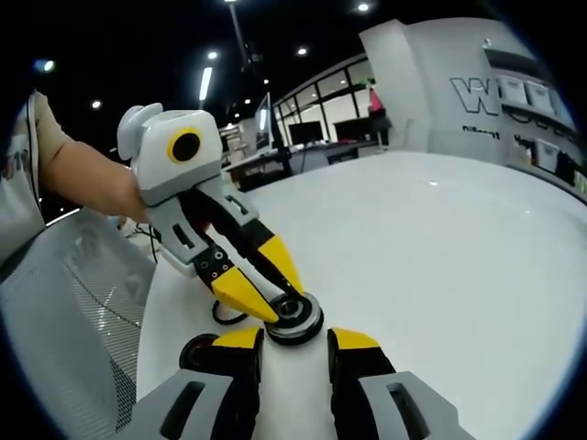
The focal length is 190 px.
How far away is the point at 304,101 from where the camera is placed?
3.66m

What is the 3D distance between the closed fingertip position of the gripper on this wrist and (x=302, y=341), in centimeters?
1.5

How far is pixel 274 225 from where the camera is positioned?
12.74 inches

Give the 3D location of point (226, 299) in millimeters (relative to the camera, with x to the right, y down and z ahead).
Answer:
(-45, 44, 115)

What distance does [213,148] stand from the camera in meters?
0.14

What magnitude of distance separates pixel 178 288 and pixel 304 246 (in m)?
0.17

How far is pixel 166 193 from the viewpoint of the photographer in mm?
125

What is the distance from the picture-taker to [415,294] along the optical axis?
0.432ft

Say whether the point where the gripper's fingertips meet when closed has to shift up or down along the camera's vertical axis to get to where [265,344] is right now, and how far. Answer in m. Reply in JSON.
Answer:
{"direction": "down", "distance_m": 0.021}

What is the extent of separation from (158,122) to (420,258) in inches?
10.29

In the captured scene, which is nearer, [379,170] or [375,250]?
[375,250]

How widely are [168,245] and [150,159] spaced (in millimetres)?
63

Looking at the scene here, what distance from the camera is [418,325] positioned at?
0.11 meters

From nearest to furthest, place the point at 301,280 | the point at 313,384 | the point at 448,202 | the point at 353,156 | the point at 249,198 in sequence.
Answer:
1. the point at 313,384
2. the point at 301,280
3. the point at 448,202
4. the point at 249,198
5. the point at 353,156

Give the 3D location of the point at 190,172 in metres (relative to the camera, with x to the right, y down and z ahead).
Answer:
(-0.083, -0.046, 0.131)

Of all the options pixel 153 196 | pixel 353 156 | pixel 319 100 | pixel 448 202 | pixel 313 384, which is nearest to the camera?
pixel 313 384

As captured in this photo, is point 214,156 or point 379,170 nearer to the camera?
point 214,156

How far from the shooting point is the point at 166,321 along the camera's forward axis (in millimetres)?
157

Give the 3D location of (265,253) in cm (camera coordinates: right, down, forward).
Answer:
(-2.2, 1.5, 13.7)

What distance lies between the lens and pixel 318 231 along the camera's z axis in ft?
0.88

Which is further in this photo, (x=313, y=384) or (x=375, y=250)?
(x=375, y=250)

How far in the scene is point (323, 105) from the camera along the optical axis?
3.37m

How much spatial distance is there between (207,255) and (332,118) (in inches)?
159.82

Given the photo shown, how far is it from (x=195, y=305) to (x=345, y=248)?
17.8 centimetres

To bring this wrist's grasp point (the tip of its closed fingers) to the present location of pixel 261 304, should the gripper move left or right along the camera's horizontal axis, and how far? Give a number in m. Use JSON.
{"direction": "left", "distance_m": 0.026}

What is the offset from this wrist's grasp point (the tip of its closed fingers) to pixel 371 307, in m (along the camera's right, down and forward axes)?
(0.054, -0.003, 0.010)

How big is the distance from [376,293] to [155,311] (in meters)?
0.24
